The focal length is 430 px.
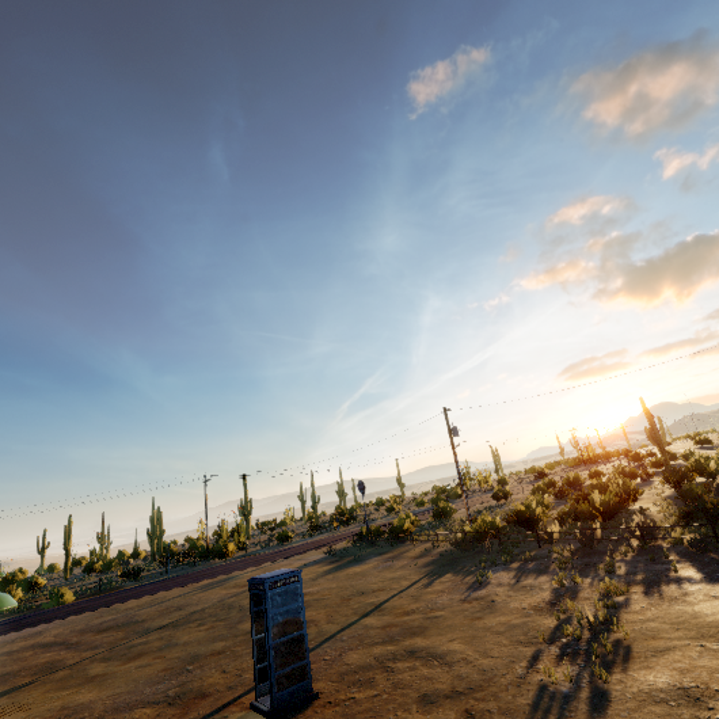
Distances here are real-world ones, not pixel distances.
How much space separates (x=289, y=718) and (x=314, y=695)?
0.78m

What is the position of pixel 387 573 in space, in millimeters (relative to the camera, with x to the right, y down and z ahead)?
(1511, 11076, 23147)

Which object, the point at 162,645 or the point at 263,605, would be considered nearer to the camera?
the point at 263,605

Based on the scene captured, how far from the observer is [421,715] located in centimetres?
891

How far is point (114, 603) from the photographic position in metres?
29.1

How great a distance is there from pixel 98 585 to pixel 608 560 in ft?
145

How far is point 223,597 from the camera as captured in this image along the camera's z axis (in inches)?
976

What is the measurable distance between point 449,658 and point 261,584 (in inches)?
201

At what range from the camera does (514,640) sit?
38.1 ft

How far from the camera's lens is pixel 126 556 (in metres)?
70.2

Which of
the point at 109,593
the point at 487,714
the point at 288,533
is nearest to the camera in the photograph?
the point at 487,714

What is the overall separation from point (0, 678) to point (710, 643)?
77.7ft

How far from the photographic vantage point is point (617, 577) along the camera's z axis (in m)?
15.1

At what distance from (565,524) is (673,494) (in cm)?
1148

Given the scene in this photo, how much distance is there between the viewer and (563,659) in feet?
32.9

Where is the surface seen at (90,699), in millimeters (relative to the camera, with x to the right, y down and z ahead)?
(-7884, 10005, 13697)

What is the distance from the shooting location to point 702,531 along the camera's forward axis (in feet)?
58.4

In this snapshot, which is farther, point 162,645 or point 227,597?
point 227,597

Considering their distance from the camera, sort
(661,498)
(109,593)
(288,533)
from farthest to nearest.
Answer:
1. (288,533)
2. (109,593)
3. (661,498)

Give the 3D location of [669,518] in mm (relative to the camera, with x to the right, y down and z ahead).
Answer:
(15936, 8201, 22247)

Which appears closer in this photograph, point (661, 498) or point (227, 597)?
point (227, 597)

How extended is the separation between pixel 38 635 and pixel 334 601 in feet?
53.4

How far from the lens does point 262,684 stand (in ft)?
35.8
